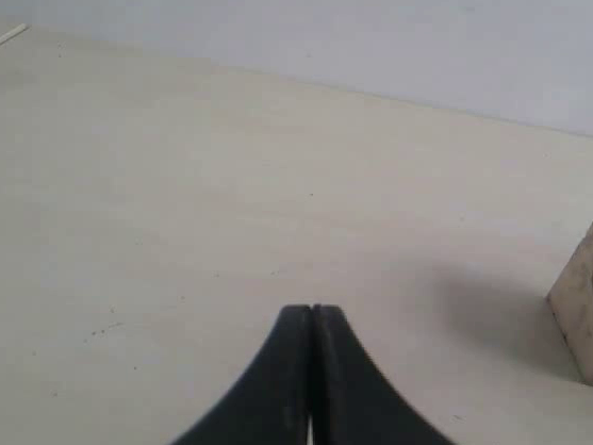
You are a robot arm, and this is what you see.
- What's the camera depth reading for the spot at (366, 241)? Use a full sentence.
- From where the picture was taken, the spot at (366, 241) is about 42.2 cm away.
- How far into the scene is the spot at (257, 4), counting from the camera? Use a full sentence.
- In camera coordinates, the spot at (257, 4) has a depth of 61.7 cm.
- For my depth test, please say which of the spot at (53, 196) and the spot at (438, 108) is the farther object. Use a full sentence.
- Of the spot at (53, 196) and the spot at (438, 108), the more distant from the viewpoint is the spot at (438, 108).
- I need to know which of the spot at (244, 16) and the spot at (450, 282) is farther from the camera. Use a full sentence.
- Comparing the spot at (450, 282) and the spot at (244, 16), the more distant object is the spot at (244, 16).
